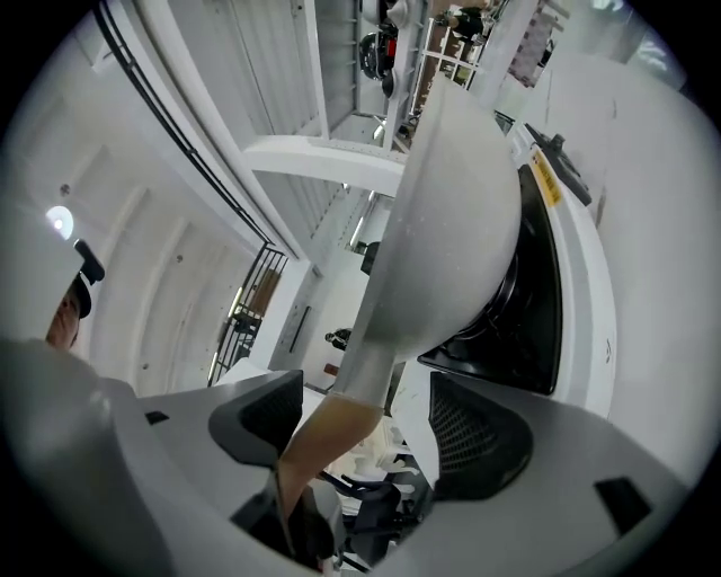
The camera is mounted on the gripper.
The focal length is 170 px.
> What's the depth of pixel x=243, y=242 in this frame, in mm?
3769 mm.
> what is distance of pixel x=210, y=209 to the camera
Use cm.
256.4 cm.
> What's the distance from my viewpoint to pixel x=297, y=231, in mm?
2486 mm.
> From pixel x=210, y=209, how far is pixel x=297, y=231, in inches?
85.5 in.
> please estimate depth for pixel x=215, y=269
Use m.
4.057 m.
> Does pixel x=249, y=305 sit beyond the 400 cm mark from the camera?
No.
